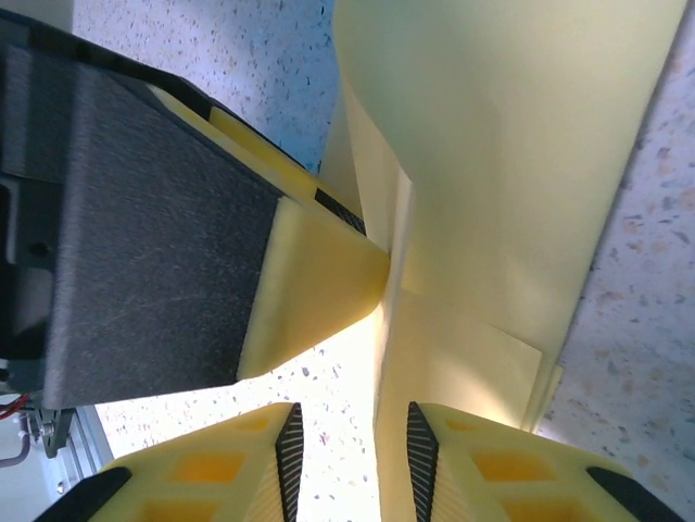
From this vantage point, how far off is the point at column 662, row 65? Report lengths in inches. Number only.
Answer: 3.4
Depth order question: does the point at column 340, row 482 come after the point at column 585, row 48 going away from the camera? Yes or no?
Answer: Yes.
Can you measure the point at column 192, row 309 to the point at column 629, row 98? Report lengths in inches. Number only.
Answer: 3.8
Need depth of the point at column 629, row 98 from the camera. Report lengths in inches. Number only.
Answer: 3.5
